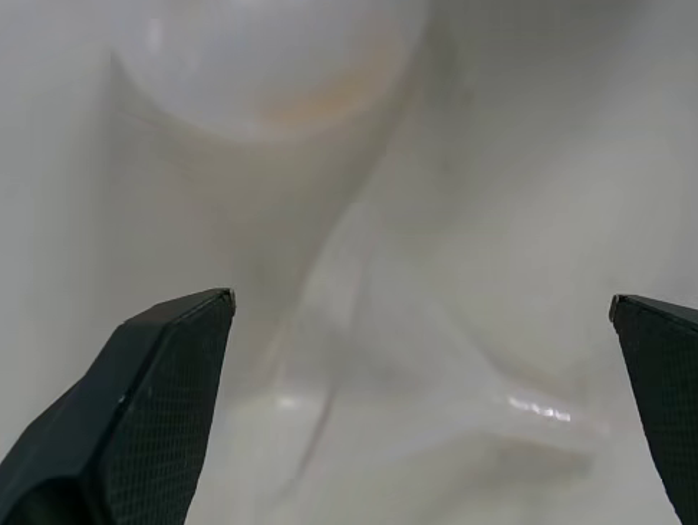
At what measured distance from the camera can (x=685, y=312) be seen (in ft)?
0.273

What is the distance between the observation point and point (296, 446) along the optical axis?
151mm

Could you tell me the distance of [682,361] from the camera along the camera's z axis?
0.253 ft

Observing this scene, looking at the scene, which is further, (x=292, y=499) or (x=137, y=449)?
(x=292, y=499)

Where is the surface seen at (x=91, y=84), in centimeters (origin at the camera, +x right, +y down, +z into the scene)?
(-8.3, -5.8, 18.8)

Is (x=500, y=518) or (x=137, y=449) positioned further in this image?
(x=500, y=518)

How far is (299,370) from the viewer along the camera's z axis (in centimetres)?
15.6

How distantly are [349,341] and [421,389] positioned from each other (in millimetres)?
23

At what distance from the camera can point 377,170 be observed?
0.540 feet

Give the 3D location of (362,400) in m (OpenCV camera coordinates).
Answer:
(0.003, 0.037, 0.151)

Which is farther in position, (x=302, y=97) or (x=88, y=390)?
(x=302, y=97)

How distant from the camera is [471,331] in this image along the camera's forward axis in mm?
148

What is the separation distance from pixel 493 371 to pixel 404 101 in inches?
3.25

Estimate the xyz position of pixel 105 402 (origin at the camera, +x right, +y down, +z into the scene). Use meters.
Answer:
(-0.027, 0.015, 0.063)

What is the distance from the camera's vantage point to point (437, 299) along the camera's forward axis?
152mm

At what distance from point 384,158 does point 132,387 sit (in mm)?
115

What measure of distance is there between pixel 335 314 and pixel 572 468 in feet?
0.237

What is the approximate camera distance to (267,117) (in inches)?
6.89

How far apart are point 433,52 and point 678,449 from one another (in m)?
0.132

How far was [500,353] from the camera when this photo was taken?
14.5cm

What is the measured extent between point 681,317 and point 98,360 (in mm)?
80
